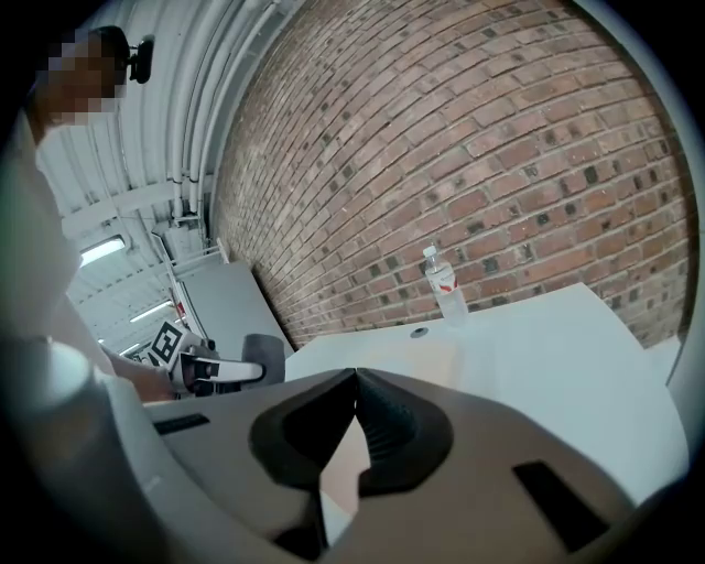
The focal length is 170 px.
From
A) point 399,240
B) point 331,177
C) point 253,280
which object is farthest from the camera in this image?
point 253,280

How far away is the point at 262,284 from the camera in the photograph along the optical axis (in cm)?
131.5

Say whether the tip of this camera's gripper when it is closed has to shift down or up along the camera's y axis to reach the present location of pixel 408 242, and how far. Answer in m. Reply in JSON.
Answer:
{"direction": "up", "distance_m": 0.187}

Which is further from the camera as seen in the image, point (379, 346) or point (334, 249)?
point (334, 249)

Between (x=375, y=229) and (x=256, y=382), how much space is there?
1.727 ft

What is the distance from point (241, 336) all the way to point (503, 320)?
138.1 centimetres

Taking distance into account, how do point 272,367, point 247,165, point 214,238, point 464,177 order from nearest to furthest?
point 272,367 < point 464,177 < point 247,165 < point 214,238

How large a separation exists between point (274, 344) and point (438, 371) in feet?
1.070

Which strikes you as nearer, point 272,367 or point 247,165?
point 272,367

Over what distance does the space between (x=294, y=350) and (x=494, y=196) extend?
165.1 centimetres

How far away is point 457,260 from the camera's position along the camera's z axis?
430 mm

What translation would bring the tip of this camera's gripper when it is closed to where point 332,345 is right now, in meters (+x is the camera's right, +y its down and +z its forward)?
(-0.104, 0.236, 0.668)

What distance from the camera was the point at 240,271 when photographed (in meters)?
1.145

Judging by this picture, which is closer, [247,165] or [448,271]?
[448,271]

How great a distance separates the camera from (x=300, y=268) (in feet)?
2.921

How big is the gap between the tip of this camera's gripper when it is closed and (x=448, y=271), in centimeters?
37.8

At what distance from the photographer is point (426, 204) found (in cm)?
42.4

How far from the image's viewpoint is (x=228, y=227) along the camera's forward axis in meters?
1.424

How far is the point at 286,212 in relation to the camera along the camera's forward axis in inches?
31.01

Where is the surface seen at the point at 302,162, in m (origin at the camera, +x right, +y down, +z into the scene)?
(-0.231, -0.539, 0.613)

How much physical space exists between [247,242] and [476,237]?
1509 mm

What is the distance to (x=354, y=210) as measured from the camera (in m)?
0.568

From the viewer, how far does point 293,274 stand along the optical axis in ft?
3.137

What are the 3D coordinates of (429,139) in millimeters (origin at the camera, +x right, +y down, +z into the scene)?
(201, -398, 344)

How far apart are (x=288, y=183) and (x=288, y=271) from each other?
1.647 feet

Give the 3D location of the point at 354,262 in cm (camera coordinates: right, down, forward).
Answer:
(-0.4, -9.1, 65.7)

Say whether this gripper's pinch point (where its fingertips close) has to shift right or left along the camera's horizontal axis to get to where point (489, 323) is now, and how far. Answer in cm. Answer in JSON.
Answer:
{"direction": "right", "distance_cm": 34.4}
